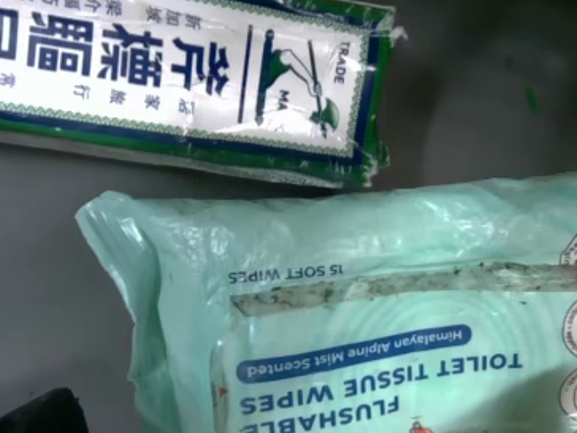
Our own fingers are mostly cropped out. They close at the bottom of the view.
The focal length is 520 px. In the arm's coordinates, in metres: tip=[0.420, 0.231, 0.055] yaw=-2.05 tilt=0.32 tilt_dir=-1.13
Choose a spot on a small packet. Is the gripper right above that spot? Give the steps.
Small packet: at (398, 338)
Going straight down, the gripper lands at: (339, 391)
Offset right in the image: about 0.013 m
Offset up in the image: about 0.010 m
Image right, in the arm's axes = (cos(yaw), sin(yaw)) = (cos(-2.05), sin(-2.05)) = (-0.461, -0.887)
Image up, in the arm's axes = (-sin(yaw), cos(yaw)) = (0.887, -0.461)
Move = offset right * image right + offset up * image up = 0.013 * (-0.461, -0.887) + 0.010 * (0.887, -0.461) = (0.003, -0.016) m
Target = tip + move = (0.420, 0.231) + (0.003, -0.016) = (0.423, 0.215) m
Length of the move = sqrt(0.003^2 + (-0.016)^2) = 0.016 m
Lined up (within 0.02 m)? 0.016 < 0.02, so yes
